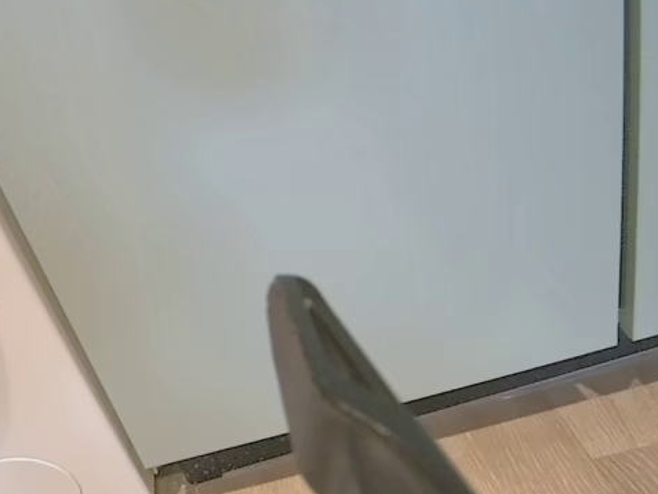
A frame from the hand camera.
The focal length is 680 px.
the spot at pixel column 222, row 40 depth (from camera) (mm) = 384
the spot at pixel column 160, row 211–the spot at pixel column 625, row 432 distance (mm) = 444
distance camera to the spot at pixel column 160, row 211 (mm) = 433
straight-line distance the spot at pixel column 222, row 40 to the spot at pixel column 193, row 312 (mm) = 200
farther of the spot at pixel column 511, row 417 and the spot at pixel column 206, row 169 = spot at pixel column 511, row 417
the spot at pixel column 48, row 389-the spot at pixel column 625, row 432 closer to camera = spot at pixel column 48, row 389
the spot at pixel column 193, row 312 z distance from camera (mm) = 486
